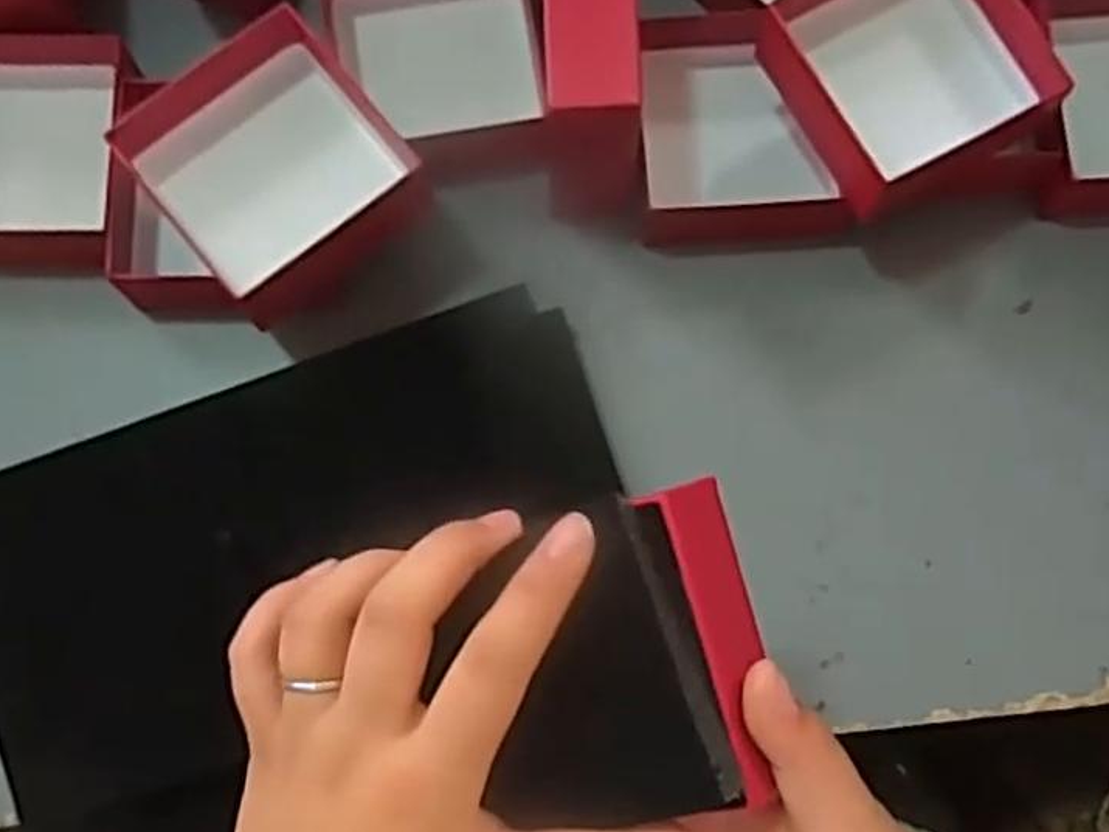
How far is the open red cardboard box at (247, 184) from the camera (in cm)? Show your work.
Edges: (185, 71), (350, 273)
Actual span ≈ 10.3 cm
Span in the image = √((350 - 185)² + (273 - 71)²) = 261 px
Focal length ≈ 1080 px
Distance from the camera = focal length · actual span / span in the image = 1080 · 10.3 / 261 = 42.6 cm
